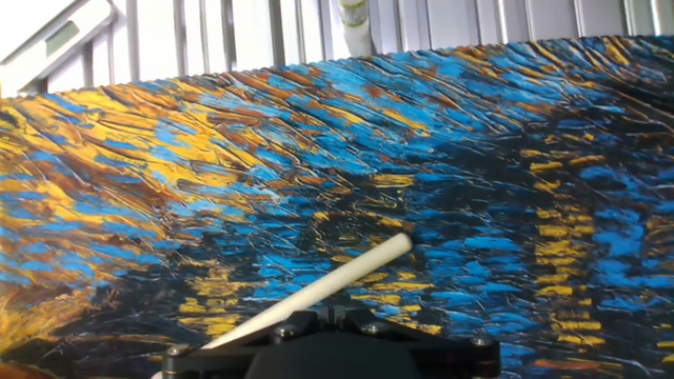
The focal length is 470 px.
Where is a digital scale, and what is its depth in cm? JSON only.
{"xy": [76, 25], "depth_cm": 38.3}
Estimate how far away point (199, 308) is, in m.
0.371
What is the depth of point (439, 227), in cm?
36.9
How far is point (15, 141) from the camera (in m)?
0.388
